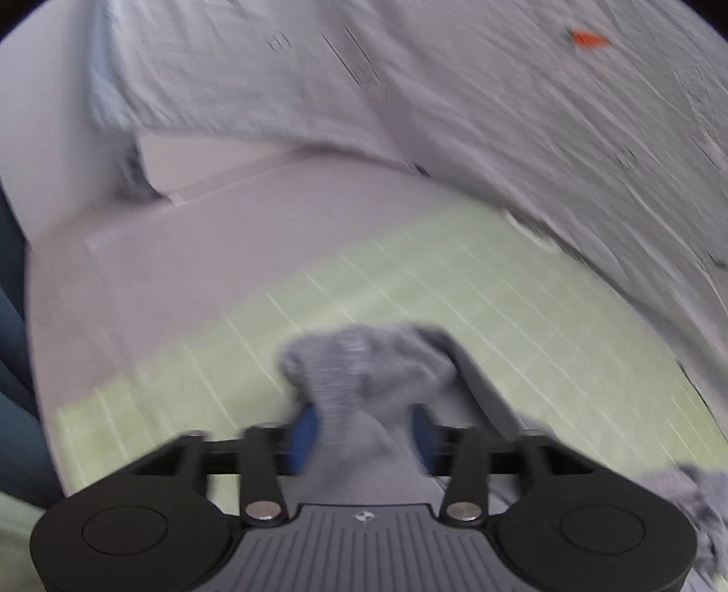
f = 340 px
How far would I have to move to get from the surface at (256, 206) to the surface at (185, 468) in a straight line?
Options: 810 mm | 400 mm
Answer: 400 mm
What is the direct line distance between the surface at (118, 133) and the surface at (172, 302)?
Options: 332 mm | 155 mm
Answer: 332 mm
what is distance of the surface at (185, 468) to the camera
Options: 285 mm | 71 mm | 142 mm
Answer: 71 mm
